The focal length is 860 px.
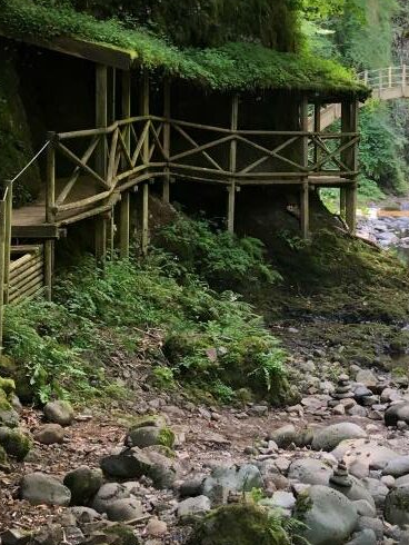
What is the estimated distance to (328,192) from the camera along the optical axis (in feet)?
79.8

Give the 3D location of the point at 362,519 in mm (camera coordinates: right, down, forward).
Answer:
(887, 1344, 4993)

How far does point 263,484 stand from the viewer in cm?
550

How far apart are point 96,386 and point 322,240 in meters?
6.96

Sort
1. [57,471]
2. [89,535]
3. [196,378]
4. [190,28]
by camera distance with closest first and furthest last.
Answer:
[89,535] < [57,471] < [196,378] < [190,28]

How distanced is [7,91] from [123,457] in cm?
494

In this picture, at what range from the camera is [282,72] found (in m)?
12.5

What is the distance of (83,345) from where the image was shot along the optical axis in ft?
24.5

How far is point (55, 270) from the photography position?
28.0 ft

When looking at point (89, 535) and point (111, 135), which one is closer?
point (89, 535)

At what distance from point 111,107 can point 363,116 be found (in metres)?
20.5

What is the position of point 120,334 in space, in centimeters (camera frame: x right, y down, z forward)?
(-74, 53, 813)

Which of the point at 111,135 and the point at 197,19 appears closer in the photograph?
the point at 111,135

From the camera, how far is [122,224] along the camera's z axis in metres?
10.2

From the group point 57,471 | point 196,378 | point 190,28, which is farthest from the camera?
point 190,28

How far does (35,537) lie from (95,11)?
25.5ft

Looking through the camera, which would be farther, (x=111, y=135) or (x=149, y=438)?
(x=111, y=135)

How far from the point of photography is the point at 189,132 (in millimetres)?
13007

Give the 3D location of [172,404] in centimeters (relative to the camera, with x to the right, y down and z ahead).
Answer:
(-24, 104, 733)

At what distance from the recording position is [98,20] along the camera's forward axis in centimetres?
1039

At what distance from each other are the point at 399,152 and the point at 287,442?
91.0ft

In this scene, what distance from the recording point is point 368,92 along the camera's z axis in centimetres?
1368

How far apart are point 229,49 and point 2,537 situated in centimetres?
948
